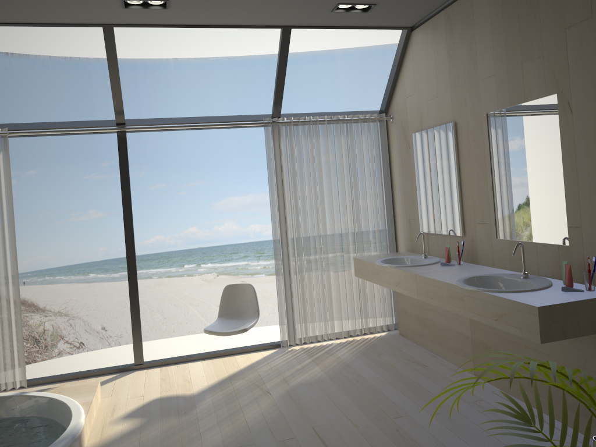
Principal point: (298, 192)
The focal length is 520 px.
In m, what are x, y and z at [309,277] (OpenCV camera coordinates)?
(0.11, 0.78, 4.72)

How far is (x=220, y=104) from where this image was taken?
14833 millimetres

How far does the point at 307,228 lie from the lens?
4711 mm

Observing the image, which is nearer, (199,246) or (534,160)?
(534,160)

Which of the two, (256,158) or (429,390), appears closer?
(429,390)

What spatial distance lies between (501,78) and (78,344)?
43.6 feet

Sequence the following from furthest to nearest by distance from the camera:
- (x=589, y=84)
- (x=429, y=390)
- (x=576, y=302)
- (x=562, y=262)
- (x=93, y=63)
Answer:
(x=93, y=63), (x=429, y=390), (x=562, y=262), (x=589, y=84), (x=576, y=302)

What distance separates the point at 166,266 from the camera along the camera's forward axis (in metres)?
14.4

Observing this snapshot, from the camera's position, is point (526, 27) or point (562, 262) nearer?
point (562, 262)

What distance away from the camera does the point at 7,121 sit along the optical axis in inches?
507

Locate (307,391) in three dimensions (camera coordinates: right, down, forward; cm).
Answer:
(6, 140, 363)

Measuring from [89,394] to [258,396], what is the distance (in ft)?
3.81

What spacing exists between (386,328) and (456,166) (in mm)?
1818

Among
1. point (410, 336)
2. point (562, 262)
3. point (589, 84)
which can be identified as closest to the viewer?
point (589, 84)

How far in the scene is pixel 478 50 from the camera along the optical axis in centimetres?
358

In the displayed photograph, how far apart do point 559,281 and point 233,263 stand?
12417mm

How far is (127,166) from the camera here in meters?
4.45

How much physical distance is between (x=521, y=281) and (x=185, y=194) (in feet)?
40.8

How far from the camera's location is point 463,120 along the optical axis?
3.82 m

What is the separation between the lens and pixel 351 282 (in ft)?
15.8

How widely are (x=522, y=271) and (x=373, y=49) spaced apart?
41.1ft

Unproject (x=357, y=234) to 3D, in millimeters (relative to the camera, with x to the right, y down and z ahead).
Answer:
(567, 402, 4896)

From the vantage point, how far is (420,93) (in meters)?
4.40
